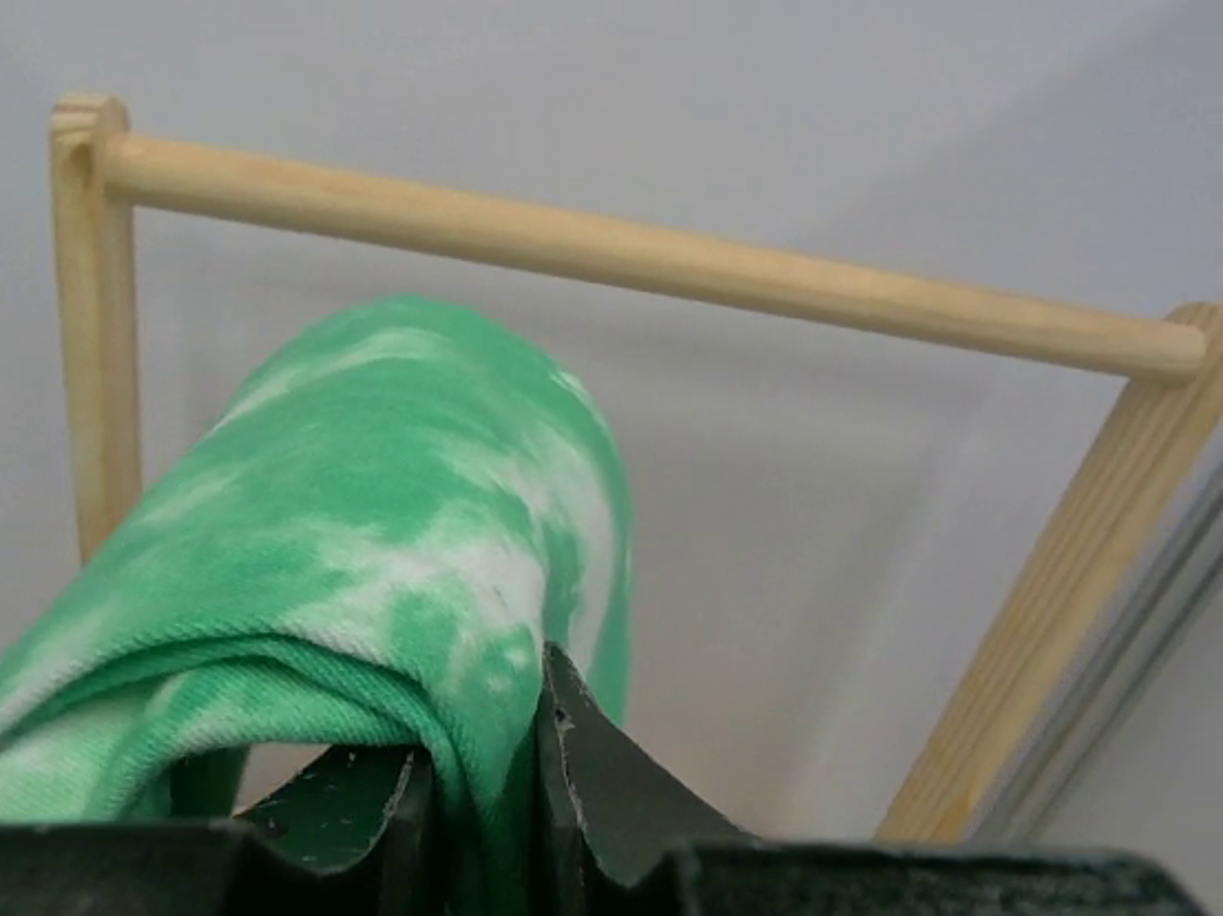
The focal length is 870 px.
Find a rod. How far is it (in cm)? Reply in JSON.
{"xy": [189, 178], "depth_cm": 34.4}
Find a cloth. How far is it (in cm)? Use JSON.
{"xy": [354, 569], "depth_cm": 9.5}
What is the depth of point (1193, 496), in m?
0.624
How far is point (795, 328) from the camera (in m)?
0.551
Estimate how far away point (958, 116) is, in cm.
48.7
